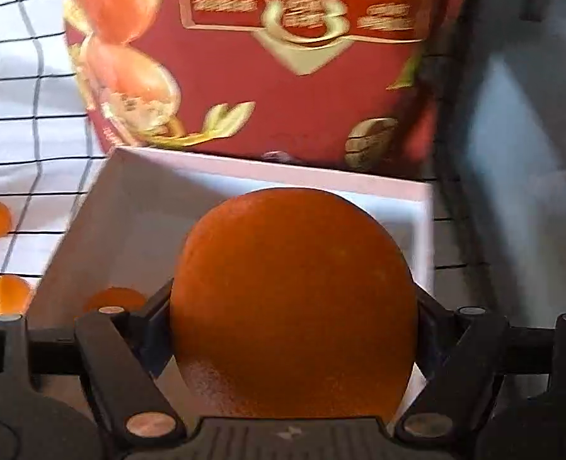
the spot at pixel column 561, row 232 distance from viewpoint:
179 mm
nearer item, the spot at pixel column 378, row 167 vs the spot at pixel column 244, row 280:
The spot at pixel column 244, row 280
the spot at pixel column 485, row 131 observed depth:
262 mm
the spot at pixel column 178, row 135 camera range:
274 mm
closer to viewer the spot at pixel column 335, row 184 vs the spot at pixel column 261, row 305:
The spot at pixel column 261, row 305
